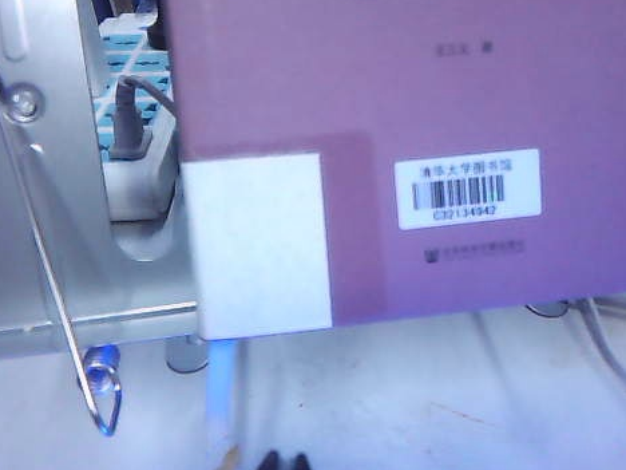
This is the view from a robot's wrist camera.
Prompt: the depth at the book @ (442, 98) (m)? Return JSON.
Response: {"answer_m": 0.147}

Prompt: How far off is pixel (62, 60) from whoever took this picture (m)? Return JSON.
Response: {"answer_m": 0.173}

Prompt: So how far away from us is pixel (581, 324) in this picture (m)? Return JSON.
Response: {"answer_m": 0.293}

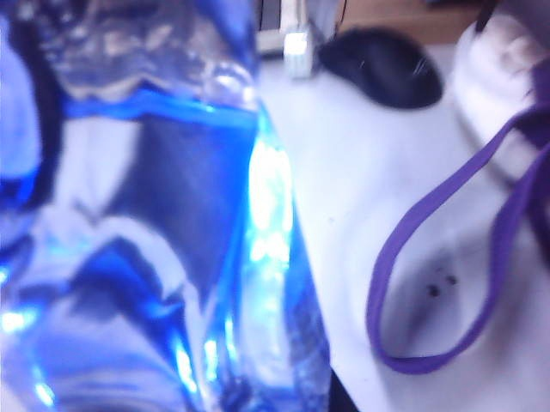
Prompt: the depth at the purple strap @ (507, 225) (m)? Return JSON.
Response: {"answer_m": 0.167}

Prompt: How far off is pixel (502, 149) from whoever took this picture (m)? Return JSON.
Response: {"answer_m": 0.215}

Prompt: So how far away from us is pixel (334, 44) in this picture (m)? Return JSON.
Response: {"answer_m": 0.349}

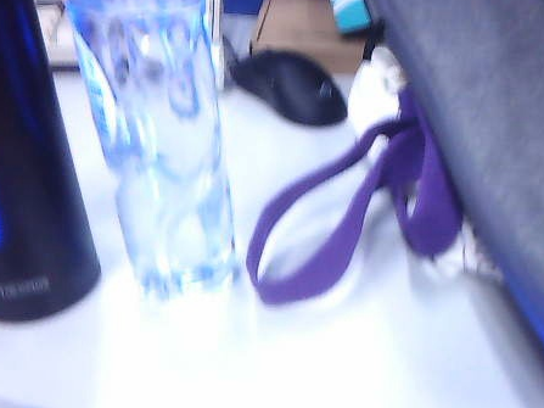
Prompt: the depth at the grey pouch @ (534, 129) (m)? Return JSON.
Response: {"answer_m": 0.291}

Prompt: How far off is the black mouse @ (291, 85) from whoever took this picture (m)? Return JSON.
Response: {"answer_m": 0.462}

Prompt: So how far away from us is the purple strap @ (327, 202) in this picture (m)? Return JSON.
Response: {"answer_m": 0.375}

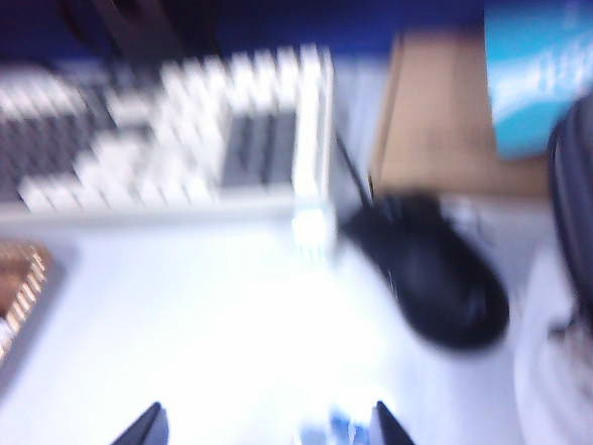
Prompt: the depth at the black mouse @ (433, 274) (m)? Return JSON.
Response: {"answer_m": 0.263}

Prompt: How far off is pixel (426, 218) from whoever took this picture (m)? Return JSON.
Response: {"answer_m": 0.285}

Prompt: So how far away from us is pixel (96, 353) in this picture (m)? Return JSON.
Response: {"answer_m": 0.319}

